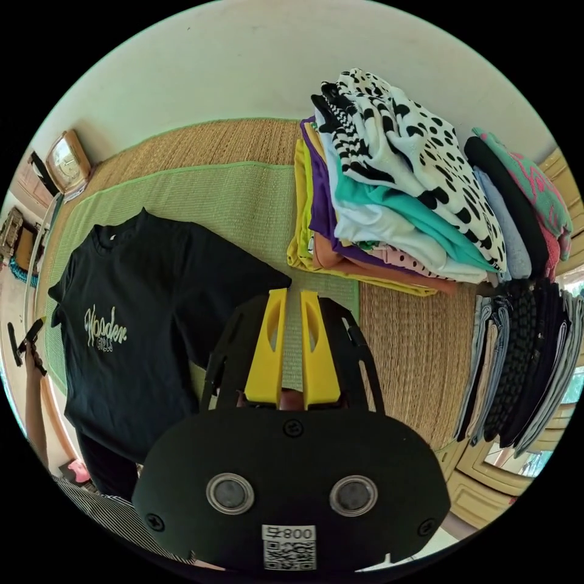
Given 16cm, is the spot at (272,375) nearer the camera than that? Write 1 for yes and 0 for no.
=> 1
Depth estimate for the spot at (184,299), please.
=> 22.9cm
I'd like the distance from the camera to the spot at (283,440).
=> 4.1cm
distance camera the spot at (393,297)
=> 25.3cm
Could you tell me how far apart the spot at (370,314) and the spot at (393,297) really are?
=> 5.5cm
